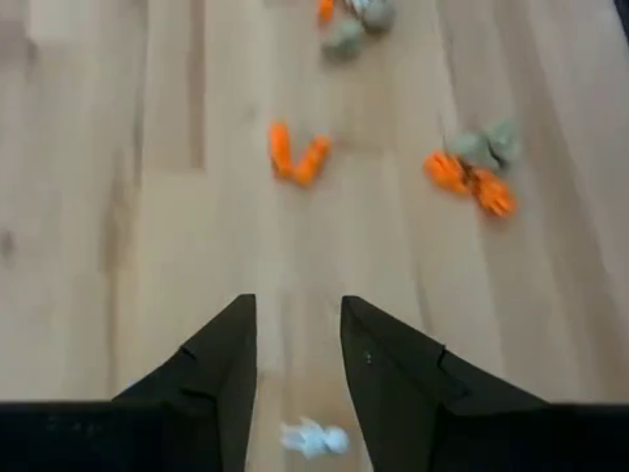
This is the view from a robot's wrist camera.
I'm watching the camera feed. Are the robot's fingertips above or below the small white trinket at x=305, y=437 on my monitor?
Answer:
above
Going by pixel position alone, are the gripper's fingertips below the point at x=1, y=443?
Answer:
no
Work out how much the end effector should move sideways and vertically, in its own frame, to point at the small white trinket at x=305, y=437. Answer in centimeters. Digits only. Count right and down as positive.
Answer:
[1.4, 12.4]
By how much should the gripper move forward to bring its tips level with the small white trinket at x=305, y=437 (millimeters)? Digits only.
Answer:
84
